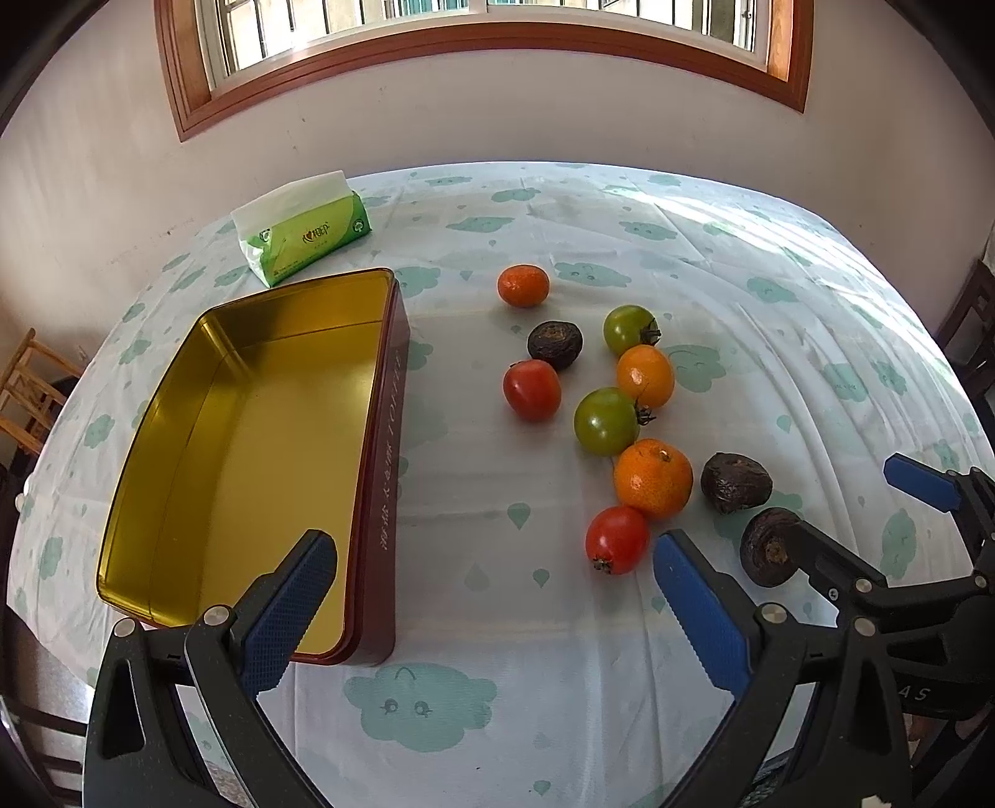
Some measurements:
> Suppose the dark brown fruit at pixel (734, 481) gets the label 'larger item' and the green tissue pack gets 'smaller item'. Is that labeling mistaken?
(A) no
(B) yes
B
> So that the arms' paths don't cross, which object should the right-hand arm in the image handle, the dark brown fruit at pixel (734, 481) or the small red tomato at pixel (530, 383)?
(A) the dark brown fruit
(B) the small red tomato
A
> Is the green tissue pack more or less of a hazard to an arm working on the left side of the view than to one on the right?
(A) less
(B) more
B
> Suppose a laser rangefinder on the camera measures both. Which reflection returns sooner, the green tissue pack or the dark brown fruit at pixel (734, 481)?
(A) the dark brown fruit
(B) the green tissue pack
A
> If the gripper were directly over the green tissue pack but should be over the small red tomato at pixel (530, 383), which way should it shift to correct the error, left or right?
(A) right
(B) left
A
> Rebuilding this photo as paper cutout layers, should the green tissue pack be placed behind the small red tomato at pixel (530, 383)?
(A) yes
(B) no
A
